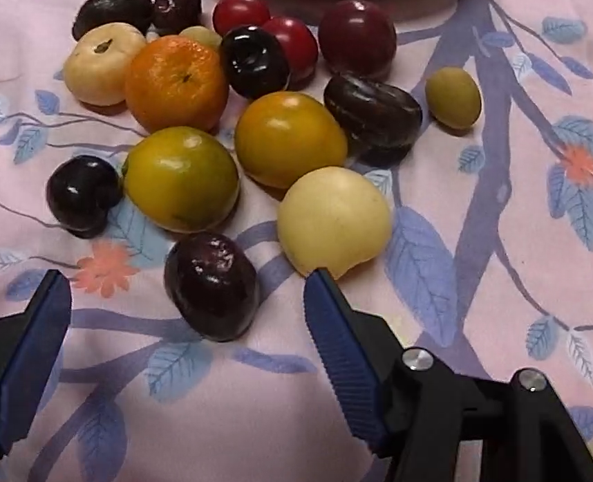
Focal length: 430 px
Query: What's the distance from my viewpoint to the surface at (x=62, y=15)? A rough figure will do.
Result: 0.22 meters.
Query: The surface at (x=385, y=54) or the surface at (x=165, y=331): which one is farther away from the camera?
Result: The surface at (x=385, y=54).
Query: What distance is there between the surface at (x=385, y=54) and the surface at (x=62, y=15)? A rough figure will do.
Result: 0.21 meters.
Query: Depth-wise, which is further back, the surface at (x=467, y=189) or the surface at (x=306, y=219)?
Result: The surface at (x=467, y=189).
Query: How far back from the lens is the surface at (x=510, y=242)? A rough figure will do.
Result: 0.16 meters.
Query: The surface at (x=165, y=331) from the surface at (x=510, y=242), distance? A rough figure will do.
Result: 0.14 meters.
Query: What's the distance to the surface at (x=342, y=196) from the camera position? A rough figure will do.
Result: 0.14 meters.
